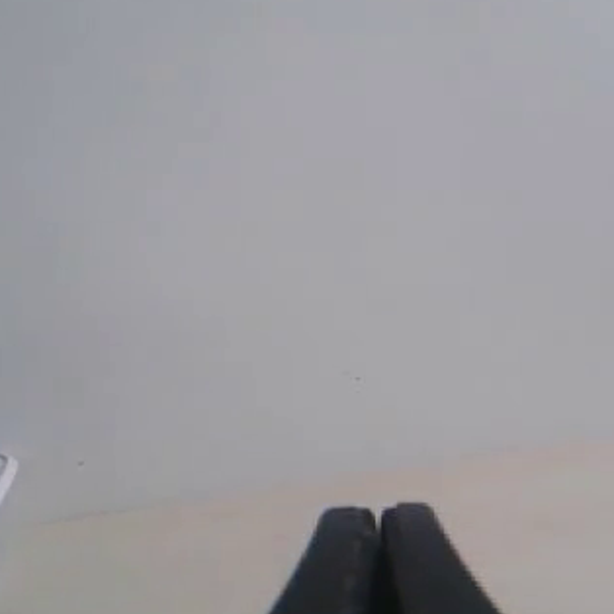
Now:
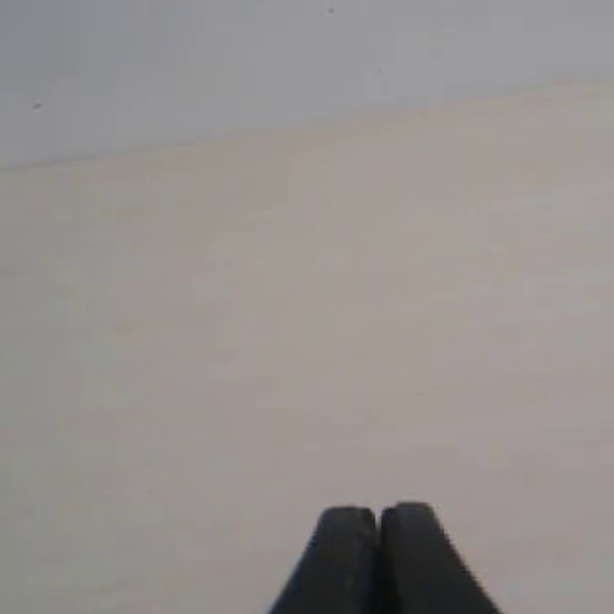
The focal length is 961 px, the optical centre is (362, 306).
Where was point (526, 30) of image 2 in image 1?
[535, 394]
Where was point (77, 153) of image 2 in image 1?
[114, 506]
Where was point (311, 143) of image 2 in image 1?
[336, 498]
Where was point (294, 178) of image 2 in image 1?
hidden
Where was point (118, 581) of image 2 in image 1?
out of view
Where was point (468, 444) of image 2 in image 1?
out of view
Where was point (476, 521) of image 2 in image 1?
out of view
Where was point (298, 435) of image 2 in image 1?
out of view
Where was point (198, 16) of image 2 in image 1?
[236, 383]
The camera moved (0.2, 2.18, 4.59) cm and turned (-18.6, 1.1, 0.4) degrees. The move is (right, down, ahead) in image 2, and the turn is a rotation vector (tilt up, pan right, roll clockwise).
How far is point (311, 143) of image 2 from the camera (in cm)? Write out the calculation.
In image 1: (336, 498)
Lens distortion: small
With the camera's turn undone = (336, 498) rotated by (18.6, -1.1, -0.4) degrees = (318, 183)
Disparity in y = 183 − 143 = 40 px
Pixels from centre = 183 − 306 = -123 px
Depth = (focal length × move down − pixels from centre × move ahead) / disparity = (961 × 2.18 − (-123) × 4.59) / 40 = (2094.98 − (-564.57)) / 40 = 2659.55 / 40 = 66.5 cm
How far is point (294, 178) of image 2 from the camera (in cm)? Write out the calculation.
In image 1: hidden, so can't triangulate
Estimated depth ≈ 63.1 cm
